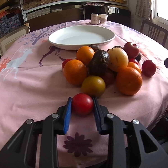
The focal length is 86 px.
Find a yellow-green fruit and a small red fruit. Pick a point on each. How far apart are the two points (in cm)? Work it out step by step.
Yellow-green fruit: pixel (93, 86), depth ≈ 11.8 cm
Small red fruit: pixel (83, 103), depth ≈ 10.2 cm
Difference in the image plane ≈ 2.5 cm
Depth difference = 11.8 - 10.2 = 1.6 cm
Straight-line distance = √(difference in the image plane² + depth difference²) = √(2.5² + 1.6²) = 3.0 cm
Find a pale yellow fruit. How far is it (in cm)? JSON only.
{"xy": [118, 59], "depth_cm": 12.7}
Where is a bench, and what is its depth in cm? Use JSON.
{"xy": [21, 84], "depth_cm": 16.6}
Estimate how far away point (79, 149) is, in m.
0.074
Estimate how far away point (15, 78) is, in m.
0.181
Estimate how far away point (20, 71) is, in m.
0.208
